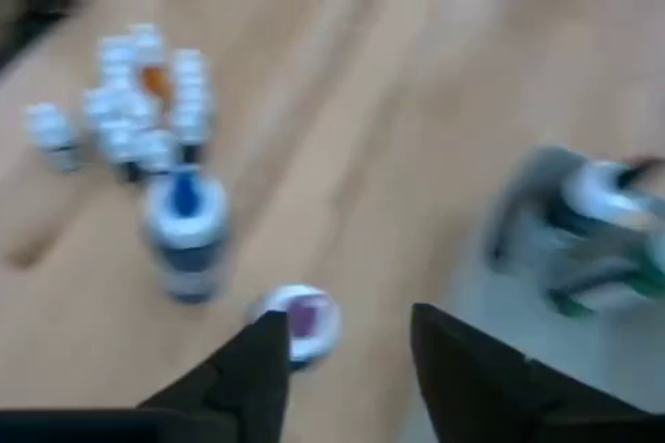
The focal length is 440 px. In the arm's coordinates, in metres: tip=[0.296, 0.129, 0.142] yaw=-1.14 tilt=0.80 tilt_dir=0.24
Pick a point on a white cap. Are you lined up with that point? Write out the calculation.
White cap: at (52, 130)
Where the gripper would land if lowered vertically: (312, 357)
Offset right in the picture ≈ -0.129 m
Offset up in the picture ≈ 0.121 m
Picture right, in the arm's axes = (cos(yaw), sin(yaw)) = (cos(-1.14), sin(-1.14)) = (0.418, -0.909)
Picture up, in the arm's axes = (-sin(yaw), cos(yaw)) = (0.909, 0.418)
Move = offset right · picture right + offset up · picture up = -0.129 · (0.418, -0.909) + 0.121 · (0.909, 0.418) = (0.056, 0.168) m
Goal = tip + move = (0.296, 0.129) + (0.056, 0.168) = (0.352, 0.297) m
Length of the move = √(0.056² + 0.168²) = 0.177 m
Lined up (within 0.02 m)? 0.177 ≥ 0.02, so no
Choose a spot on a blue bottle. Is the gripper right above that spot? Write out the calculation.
Blue bottle: at (187, 197)
Where the gripper would land if lowered vertically: (312, 357)
Offset right in the picture ≈ -0.048 m
Offset up in the picture ≈ 0.053 m
Picture right, in the arm's axes = (cos(yaw), sin(yaw)) = (cos(-1.14), sin(-1.14)) = (0.418, -0.909)
Picture up, in the arm's axes = (-sin(yaw), cos(yaw)) = (0.909, 0.418)
Move = offset right · picture right + offset up · picture up = -0.048 · (0.418, -0.909) + 0.053 · (0.909, 0.418) = (0.028, 0.066) m
Goal = tip + move = (0.296, 0.129) + (0.028, 0.066) = (0.324, 0.195) m
Length of the move = √(0.028² + 0.066²) = 0.072 m
Lined up (within 0.02 m)? 0.072 ≥ 0.02, so no
